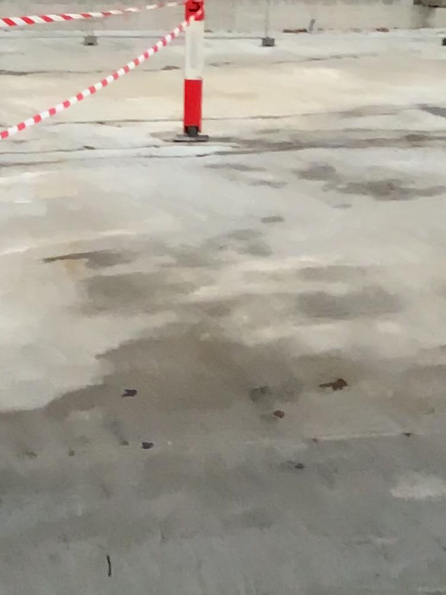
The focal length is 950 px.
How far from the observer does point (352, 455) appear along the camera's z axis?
3.00m

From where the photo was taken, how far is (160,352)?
3.78 m

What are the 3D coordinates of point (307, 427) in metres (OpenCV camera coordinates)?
(0.28, 0.44, 3.18)

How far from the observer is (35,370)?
11.9ft

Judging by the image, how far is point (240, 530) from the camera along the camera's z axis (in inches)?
102

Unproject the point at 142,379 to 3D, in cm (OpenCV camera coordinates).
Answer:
(-30, 31, 355)

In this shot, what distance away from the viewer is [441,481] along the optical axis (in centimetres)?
284

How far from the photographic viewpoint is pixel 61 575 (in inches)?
95.2

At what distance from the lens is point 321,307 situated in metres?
4.27

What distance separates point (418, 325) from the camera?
160 inches

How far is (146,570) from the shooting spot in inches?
95.9
